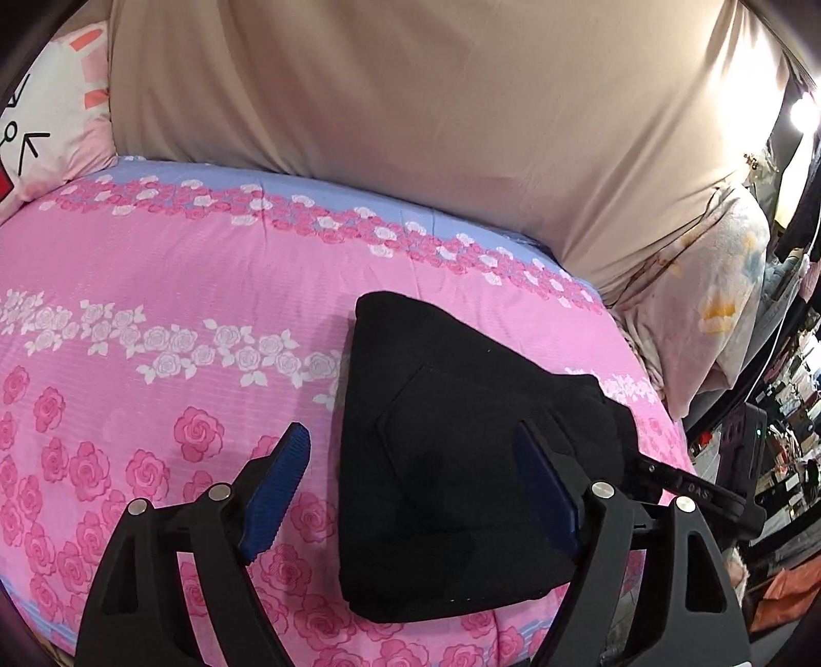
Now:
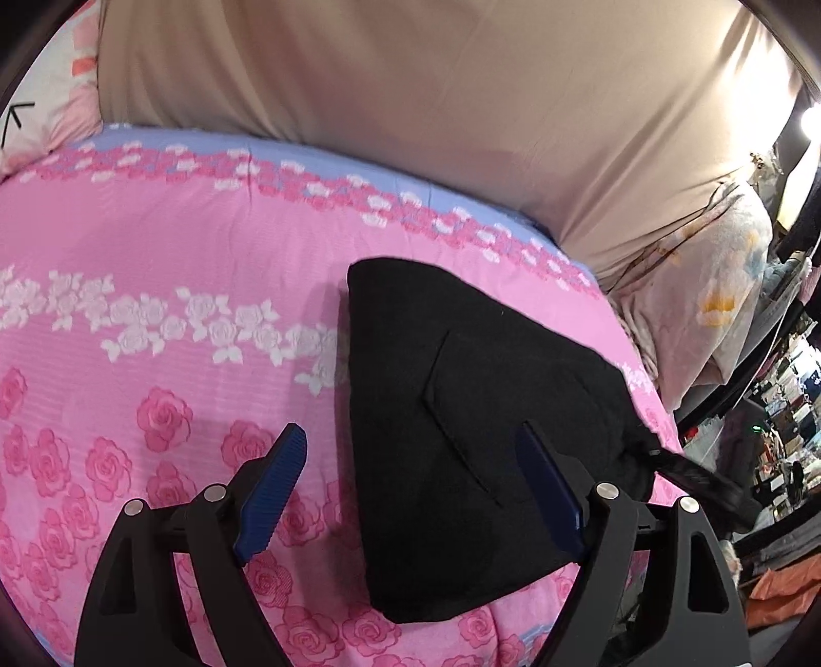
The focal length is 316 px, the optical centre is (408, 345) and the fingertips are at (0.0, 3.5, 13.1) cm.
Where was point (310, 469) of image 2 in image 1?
[327, 476]
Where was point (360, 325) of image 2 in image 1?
[360, 353]
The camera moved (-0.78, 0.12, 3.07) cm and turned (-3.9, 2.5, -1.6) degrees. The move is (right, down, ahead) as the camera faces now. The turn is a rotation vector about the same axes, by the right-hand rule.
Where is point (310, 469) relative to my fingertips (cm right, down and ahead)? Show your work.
Same point in image 1: (327, 476)
Lens distortion: too large to triangulate
Depth ≈ 17.5 cm
Right of the camera ≈ -6.0 cm
Down from the camera ≈ 7.5 cm
From the fingertips = (right, down, depth) - fingertips = (-6.0, 7.5, 17.5) - (0.0, 3.5, 13.1) = (-6.0, 4.0, 4.4) cm
Would closing now pinch that exact spot? no
